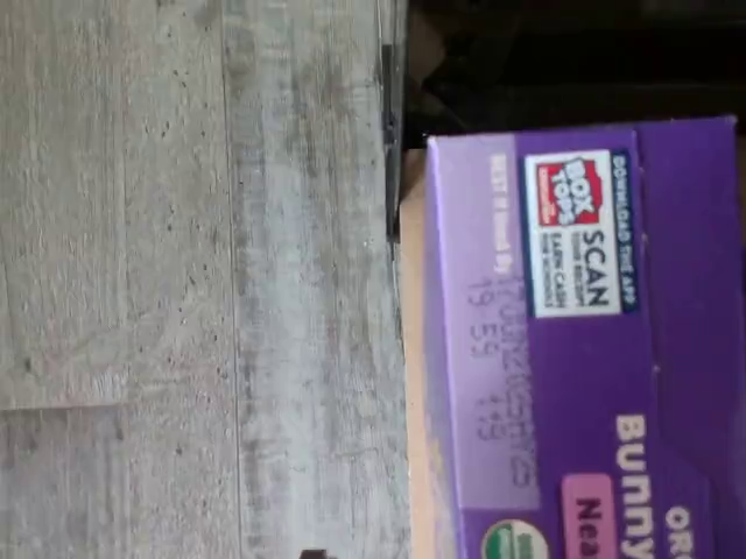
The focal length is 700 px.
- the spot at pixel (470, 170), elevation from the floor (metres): 0.275
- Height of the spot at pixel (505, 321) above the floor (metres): 0.276
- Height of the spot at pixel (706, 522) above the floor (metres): 0.277
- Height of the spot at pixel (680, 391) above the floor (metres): 0.277
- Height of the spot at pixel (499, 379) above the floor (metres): 0.275
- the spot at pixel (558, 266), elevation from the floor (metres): 0.276
